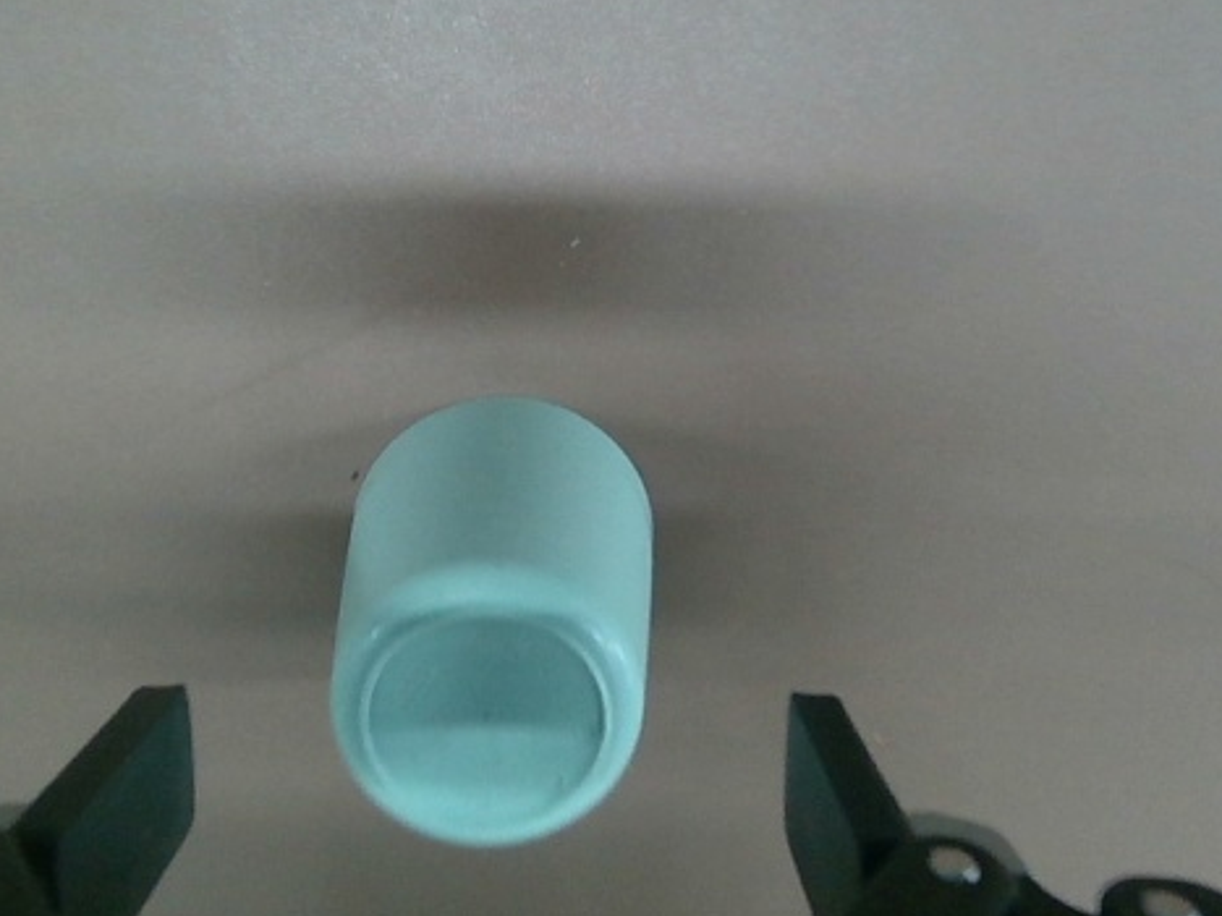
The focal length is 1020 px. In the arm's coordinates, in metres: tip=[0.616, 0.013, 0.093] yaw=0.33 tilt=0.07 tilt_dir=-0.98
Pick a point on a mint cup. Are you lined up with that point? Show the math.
Mint cup: at (498, 569)
Going straight down, the gripper lands at: (503, 672)
Error right in the picture ≈ 0.000 m
Error up in the picture ≈ 0.017 m
Picture right, in the arm's axes = (cos(yaw), sin(yaw)) = (cos(0.33), sin(0.33)) = (0.946, 0.324)
Picture up, in the arm's axes = (-sin(yaw), cos(yaw)) = (-0.324, 0.946)
Move = error right × picture right + error up × picture up = 0.000 × (0.946, 0.324) + 0.017 × (-0.324, 0.946) = (-0.006, 0.016) m
New position = tip + move = (0.616, 0.013) + (-0.006, 0.016) = (0.610, 0.029) m
Distance to move = √((-0.006)² + 0.016²) = 0.017 m
Lined up (within 0.02 m)? 0.017 < 0.02, so yes
